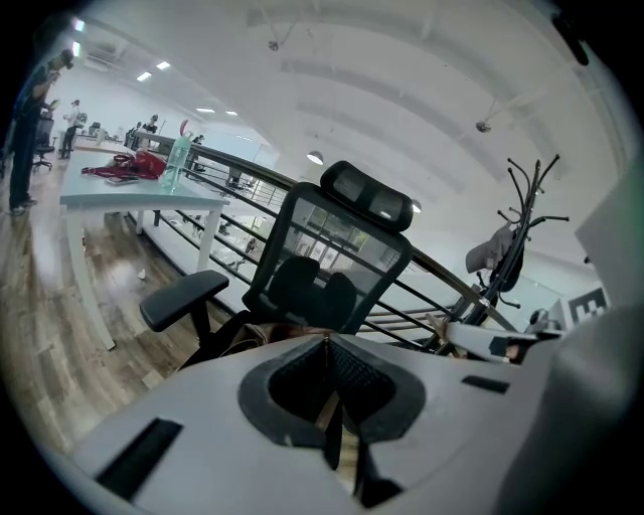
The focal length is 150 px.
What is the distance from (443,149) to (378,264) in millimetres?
3963

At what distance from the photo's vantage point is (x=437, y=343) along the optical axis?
3.099 feet

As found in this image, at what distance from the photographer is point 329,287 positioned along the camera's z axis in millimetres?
536

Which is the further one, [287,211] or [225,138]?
[225,138]

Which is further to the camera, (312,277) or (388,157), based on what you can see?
(388,157)

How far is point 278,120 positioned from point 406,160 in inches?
140.38

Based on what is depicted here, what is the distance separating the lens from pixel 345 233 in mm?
537

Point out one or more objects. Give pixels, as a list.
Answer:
- black mesh-backed chair (332, 251)
- thin tan-and-dark strap (328, 414)
- bag (257, 336)

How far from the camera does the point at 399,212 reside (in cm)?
50.3

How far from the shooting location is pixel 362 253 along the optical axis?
0.539 metres

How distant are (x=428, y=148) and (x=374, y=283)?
404.0 centimetres

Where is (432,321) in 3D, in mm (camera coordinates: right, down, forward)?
(615, 365, 716)

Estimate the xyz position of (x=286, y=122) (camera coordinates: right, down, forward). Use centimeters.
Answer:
(-101.8, -368.8, 325.3)

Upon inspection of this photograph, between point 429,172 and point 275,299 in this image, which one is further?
point 429,172

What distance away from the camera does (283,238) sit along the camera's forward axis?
1.728ft

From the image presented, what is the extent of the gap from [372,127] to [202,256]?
4.201 metres

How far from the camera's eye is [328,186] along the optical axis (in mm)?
507

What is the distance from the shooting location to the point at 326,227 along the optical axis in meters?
0.534
